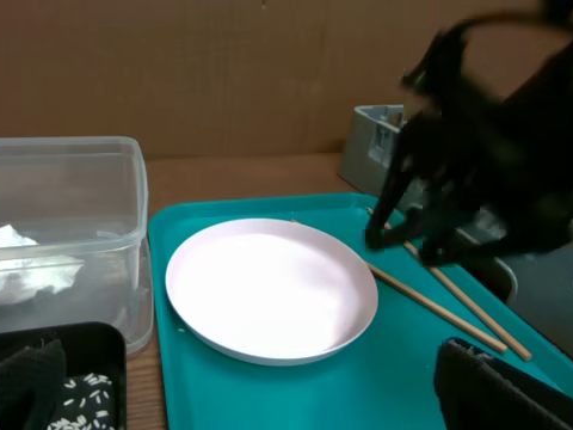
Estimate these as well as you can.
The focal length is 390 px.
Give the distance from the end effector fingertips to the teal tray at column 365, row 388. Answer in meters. 0.223 m, roughly.
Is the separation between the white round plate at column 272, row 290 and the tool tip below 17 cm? No.
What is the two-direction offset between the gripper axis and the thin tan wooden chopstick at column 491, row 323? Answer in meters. Shift 0.214 m right and 0.165 m down.
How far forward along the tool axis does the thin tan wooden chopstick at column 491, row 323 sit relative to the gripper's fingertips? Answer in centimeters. 19.8 cm or so.
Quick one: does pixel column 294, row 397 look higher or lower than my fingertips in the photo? In the photo, pixel column 294, row 397 appears lower than the fingertips.
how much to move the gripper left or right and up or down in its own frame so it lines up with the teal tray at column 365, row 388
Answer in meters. To line the gripper up with the teal tray at column 365, row 388 in its own frame, it should move 0.083 m right and 0.164 m down.
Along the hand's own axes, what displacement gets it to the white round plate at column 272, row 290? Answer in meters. Shift 0.019 m right, 0.147 m down and 0.221 m forward.
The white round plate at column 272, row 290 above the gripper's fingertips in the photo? Yes.
